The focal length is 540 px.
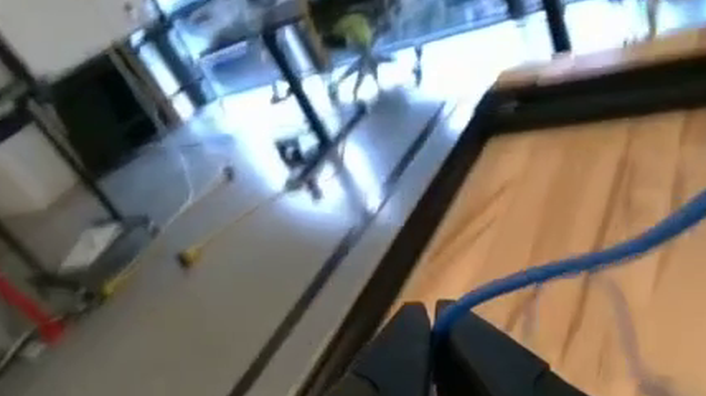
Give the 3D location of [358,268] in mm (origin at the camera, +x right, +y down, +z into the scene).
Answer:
(23, 268, 2017)

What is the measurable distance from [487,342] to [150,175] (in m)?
4.400

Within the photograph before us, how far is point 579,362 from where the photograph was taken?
30.7cm

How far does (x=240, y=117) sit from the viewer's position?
171.36 inches

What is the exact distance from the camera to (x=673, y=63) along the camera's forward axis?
19.54 inches

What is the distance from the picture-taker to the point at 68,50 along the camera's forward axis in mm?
3887

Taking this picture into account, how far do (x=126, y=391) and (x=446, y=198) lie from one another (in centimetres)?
190.9

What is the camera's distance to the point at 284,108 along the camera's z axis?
4071mm

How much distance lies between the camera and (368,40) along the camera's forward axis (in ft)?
10.902

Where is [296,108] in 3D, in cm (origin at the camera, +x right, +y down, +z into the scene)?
(-41.4, -65.2, 399.0)

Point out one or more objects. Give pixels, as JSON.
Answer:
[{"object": "blue cord", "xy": [660, 231]}]

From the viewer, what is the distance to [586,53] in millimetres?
618

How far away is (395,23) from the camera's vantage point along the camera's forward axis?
3510 mm

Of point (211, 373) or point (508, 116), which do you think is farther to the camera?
point (211, 373)

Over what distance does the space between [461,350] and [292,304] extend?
1.970m

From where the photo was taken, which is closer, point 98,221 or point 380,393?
point 380,393

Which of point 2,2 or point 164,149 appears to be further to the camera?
point 164,149

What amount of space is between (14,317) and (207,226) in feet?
3.765
